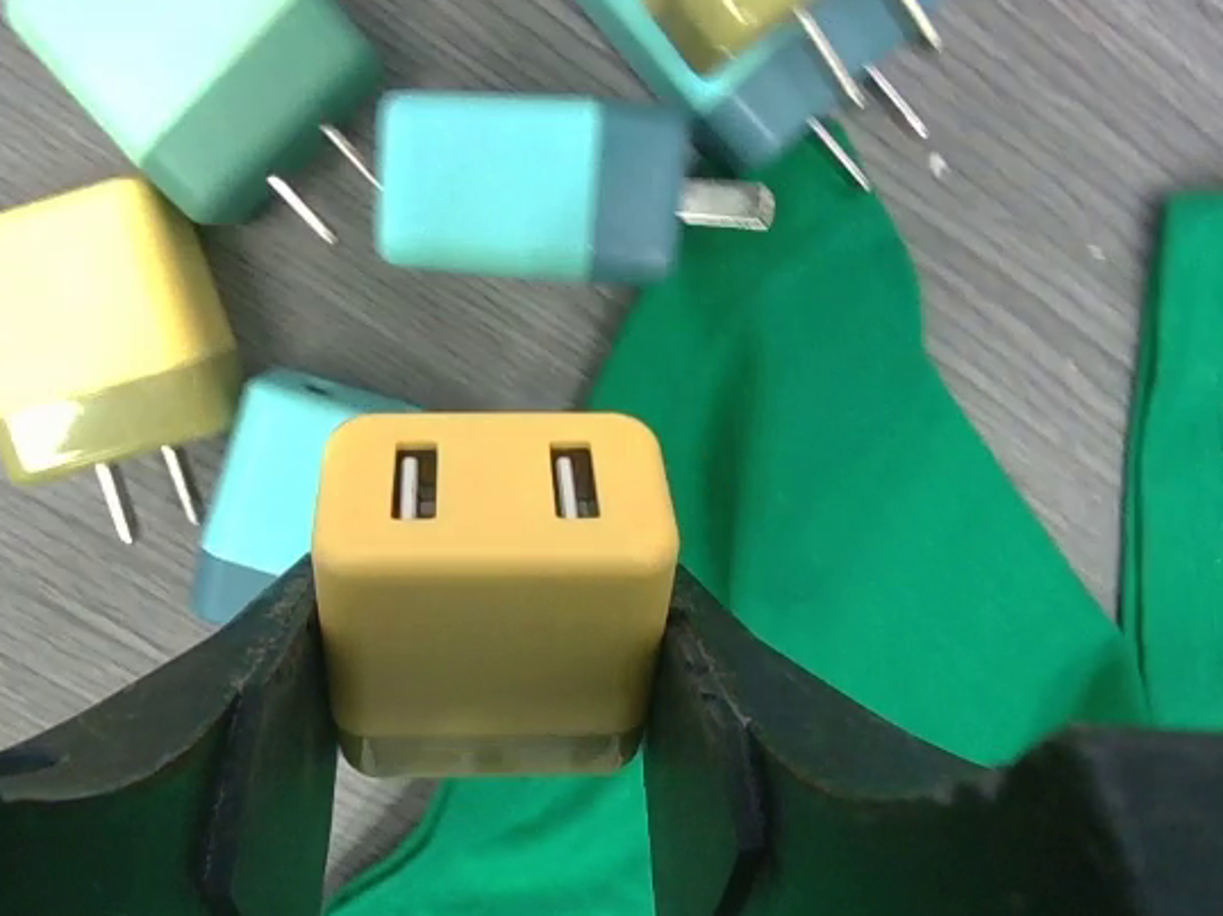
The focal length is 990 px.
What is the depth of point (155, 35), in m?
0.149
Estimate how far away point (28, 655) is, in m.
0.202
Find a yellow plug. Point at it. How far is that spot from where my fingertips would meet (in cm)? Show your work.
Where the fingertips would meet: pixel (485, 583), depth ≈ 14.9 cm
Yellow plug: pixel (492, 514), depth ≈ 10.8 cm
Ahead = object depth - fingertip depth = 10.8 - 14.9 = -4.1 cm
Right of the fingertips ≈ 0.1 cm
Down from the fingertips ≈ -1.2 cm
Total distance = sqrt(ahead^2 + right^2 + down^2) = sqrt((-4.1)^2 + 0.1^2 + (-1.2)^2) = 4.3 cm
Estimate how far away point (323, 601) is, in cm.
11.1
